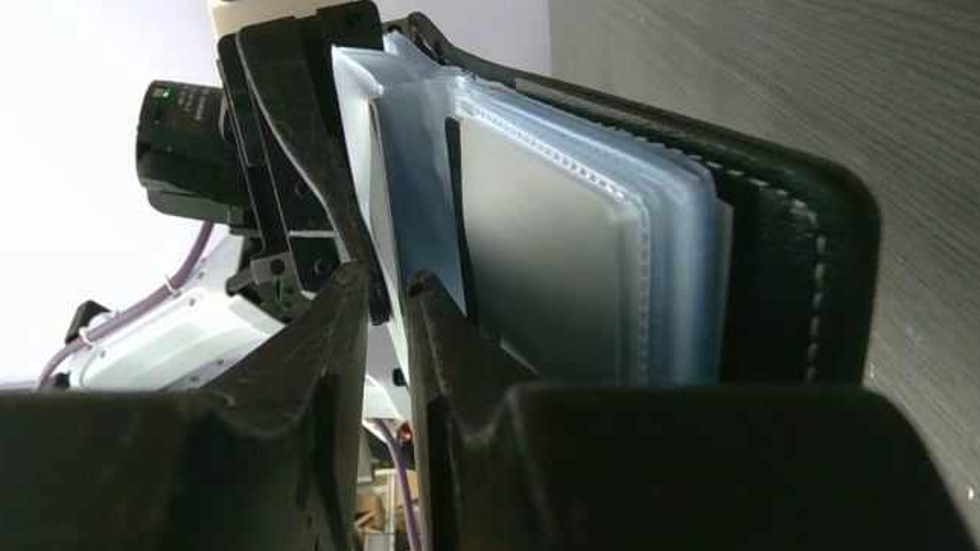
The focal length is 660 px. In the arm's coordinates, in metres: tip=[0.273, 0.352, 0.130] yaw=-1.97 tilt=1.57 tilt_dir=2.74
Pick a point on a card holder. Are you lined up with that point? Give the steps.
Card holder: at (807, 218)
Going straight down, the gripper lands at: (942, 242)
Gap right in the image ≈ -0.067 m
Gap up in the image ≈ 0.040 m
Image right, in the arm's axes = (cos(yaw), sin(yaw)) = (cos(-1.97), sin(-1.97)) = (-0.389, -0.921)
Image up, in the arm's axes = (-sin(yaw), cos(yaw)) = (0.921, -0.389)
Move = gap right × image right + gap up × image up = -0.067 × (-0.389, -0.921) + 0.040 × (0.921, -0.389) = (0.063, 0.046) m
New position = tip + move = (0.273, 0.352) + (0.063, 0.046) = (0.336, 0.398) m
Length of the move = √(0.063² + 0.046²) = 0.078 m
Lined up (within 0.02 m)? 0.078 ≥ 0.02, so no
